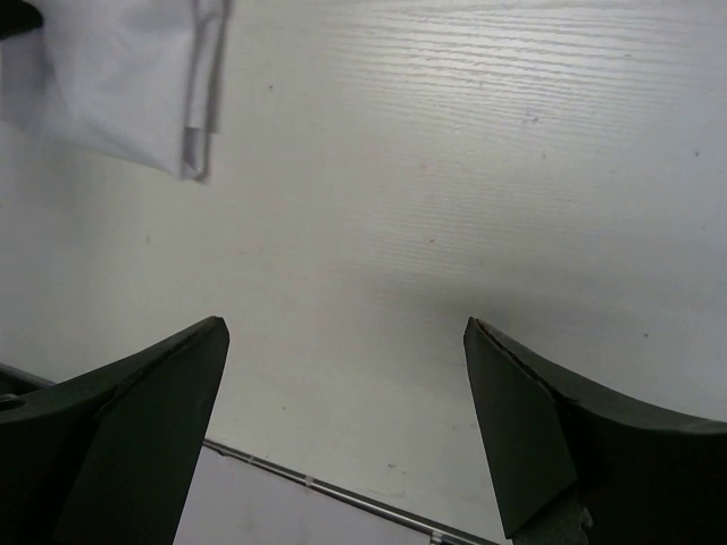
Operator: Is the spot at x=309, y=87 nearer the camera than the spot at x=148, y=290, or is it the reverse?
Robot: spot at x=309, y=87
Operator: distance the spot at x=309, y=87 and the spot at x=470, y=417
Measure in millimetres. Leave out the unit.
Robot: 276
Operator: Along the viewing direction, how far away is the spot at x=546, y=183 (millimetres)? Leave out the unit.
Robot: 282
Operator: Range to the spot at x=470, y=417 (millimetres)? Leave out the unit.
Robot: 347
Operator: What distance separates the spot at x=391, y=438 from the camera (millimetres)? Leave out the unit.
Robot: 379
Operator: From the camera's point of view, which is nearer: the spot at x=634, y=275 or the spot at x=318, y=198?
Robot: spot at x=634, y=275
